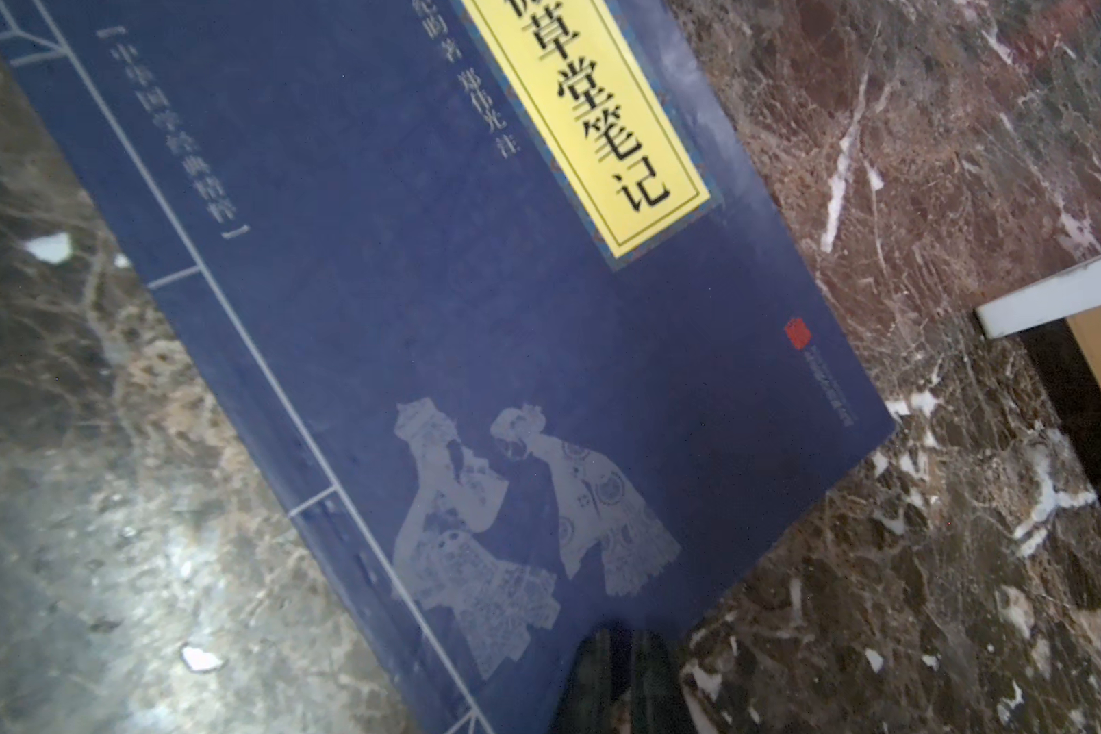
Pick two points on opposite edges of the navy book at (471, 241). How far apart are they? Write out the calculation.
Actual span ≈ 13.0 cm
Edge pixels: (218, 400), (711, 92)
Span in the image = √((711 - 218)² + (400 - 92)²) = 581 px
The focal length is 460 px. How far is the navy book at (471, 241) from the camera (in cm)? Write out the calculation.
Depth = focal length × actual span / span in the image = 460 × 13.0 / 581 = 10.3 cm
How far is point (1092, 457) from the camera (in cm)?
17.2
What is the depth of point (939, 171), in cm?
18.4
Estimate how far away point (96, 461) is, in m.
0.09
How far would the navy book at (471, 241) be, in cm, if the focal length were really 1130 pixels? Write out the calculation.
Depth = focal length × actual span / span in the image = 1130 × 13.0 / 581 = 25.3 cm
